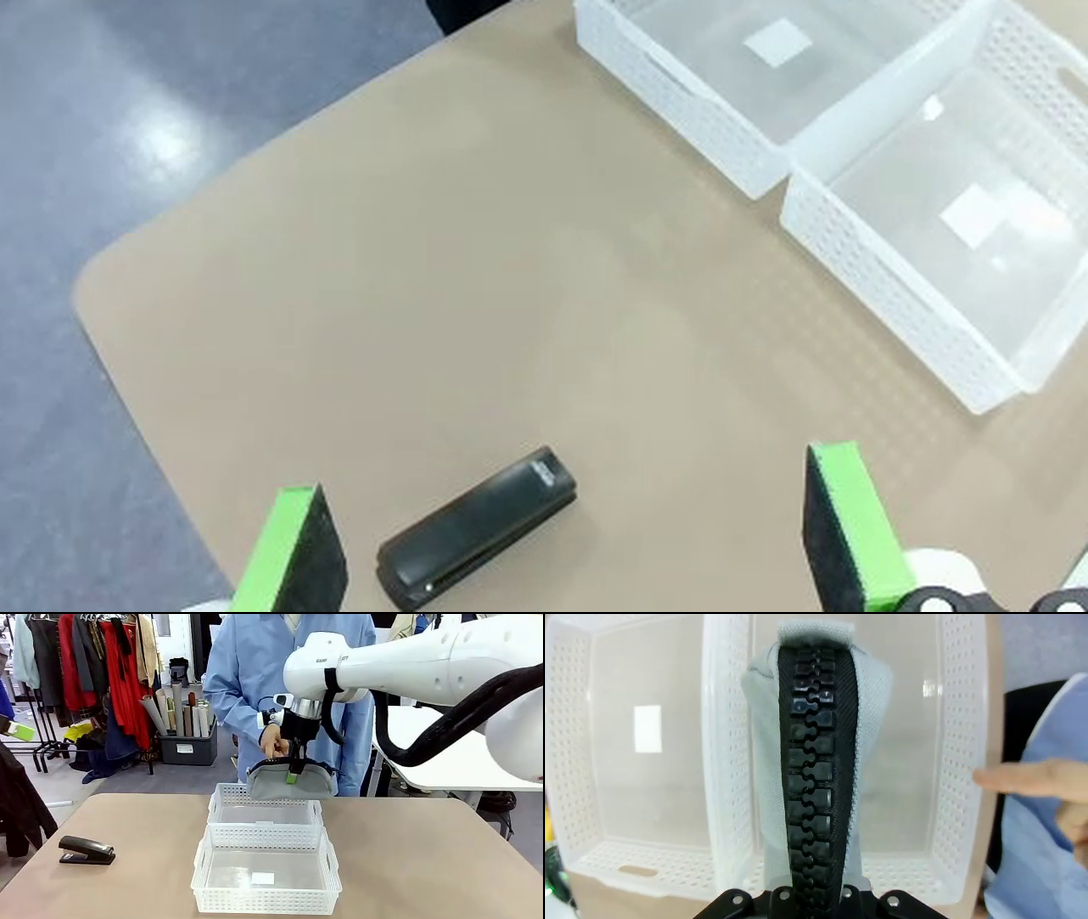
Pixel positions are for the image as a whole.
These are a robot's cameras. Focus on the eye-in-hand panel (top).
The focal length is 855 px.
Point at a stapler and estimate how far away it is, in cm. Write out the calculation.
Location: (477, 533)
Edges: (384, 587), (564, 467)
Apparent span = sqrt((564 - 384)^2 + (587 - 467)^2) = 216 px
Actual span: about 11.7 cm
Depth = focal length * actual span / apparent span = 855 * 11.7 / 216 = 46.3 cm
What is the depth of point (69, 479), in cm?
137.6
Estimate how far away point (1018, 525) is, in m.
0.460
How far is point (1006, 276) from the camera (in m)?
0.548
